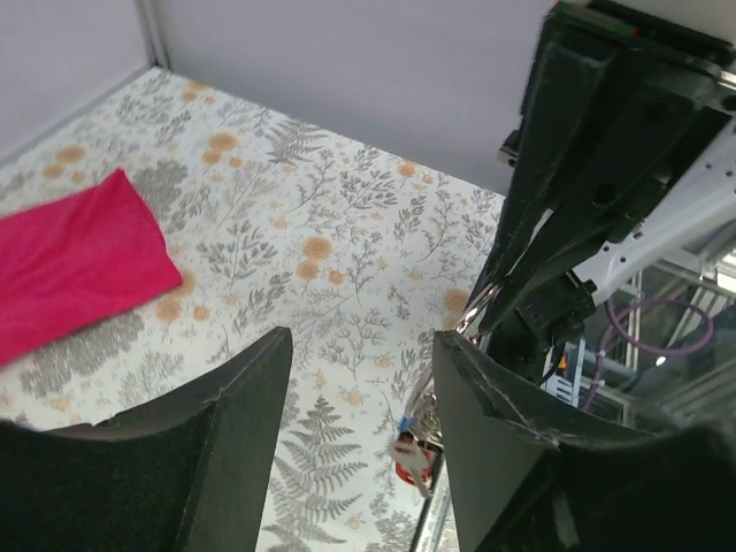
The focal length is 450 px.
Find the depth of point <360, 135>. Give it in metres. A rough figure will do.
0.81

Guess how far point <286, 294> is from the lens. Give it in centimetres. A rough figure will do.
57

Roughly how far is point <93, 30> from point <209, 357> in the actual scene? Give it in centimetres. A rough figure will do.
59

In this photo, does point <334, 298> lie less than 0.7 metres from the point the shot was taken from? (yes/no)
yes

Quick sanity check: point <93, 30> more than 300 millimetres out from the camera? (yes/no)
yes

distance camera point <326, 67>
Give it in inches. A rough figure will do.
29

